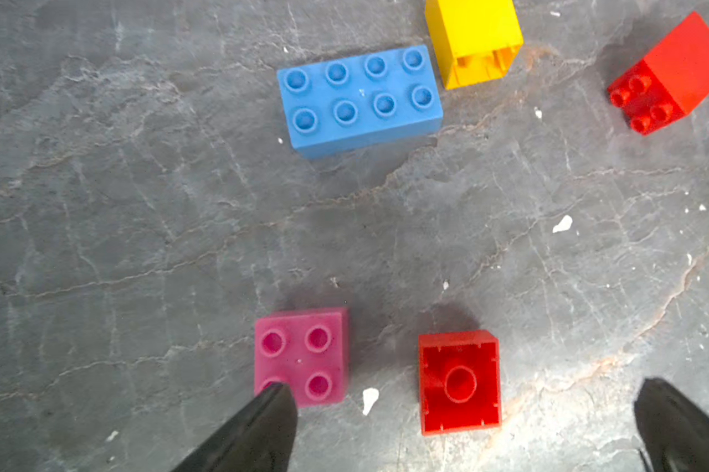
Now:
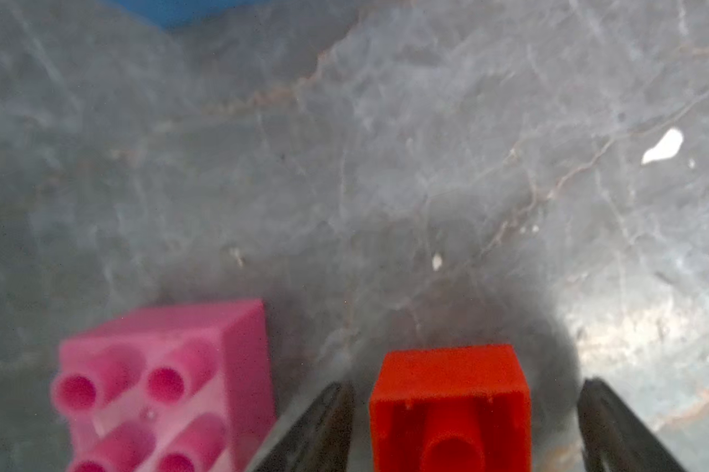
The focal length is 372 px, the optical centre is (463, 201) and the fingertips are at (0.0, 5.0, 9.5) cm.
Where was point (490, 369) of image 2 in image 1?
[478, 337]
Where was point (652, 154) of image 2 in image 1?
[557, 228]
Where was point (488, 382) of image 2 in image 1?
[478, 337]
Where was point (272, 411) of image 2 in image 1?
[349, 373]
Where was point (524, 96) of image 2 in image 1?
[491, 197]
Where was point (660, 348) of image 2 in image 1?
[568, 336]
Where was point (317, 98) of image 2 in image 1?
[384, 196]
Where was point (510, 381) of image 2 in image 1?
[489, 337]
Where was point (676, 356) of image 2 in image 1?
[577, 340]
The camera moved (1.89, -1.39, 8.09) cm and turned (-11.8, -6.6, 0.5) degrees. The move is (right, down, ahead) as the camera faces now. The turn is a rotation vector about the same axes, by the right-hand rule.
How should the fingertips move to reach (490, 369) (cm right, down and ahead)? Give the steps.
Match in image 1: (478, 337)
Lens distortion: small
With the camera's turn undone = (478, 337) rotated by (11.8, 6.6, -0.5) degrees = (520, 256)
Parallax in y = 256 - 369 = -113 px
Pixels from centre = 256 - 201 = 55 px
Depth = (focal length × move down - pixels from centre × move ahead) / parallax = (372 × (-1.39) - 55 × 8.09) / (-113) = (-517.08 - 444.95) / (-113) = -962.03 / (-113) = 8.5 cm
Right of the camera ≈ 0.6 cm
Down from the camera ≈ 3.6 cm
From the fingertips = (right, down, depth) - fingertips = (0.6, 3.6, 8.5) - (0.0, 5.0, 9.5) = (0.6, -1.4, -1.0) cm
Is that point where the fingertips would close? maybe
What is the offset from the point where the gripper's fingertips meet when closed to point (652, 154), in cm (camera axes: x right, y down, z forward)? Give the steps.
Match in image 1: (557, 228)
Lens distortion: small
With the camera's turn undone = (557, 228) rotated by (11.8, 6.6, -0.5) degrees = (605, 149)
Parallax in x = 605 - 652 = -47 px
Pixels from centre = 605 - 463 = 142 px
Depth = (focal length × move right - pixels from centre × move ahead) / parallax = (372 × 1.89 - 142 × 8.09) / (-47) = (703.08 - 1148.78) / (-47) = -445.7 / (-47) = 9.5 cm
Right of the camera = (x - centre x) × depth / focal length = (652 - 463) × 9.5 / 372 = 4.8 cm
Down from the camera = (y - centre y) × depth / focal length = (154 - 201) × 9.5 / 372 = -1.2 cm
From the fingertips = (right, down, depth) - fingertips = (4.8, -1.2, 9.5) - (0.0, 5.0, 9.5) = (4.8, -6.2, 0.0) cm
Is that point where the fingertips would close? no
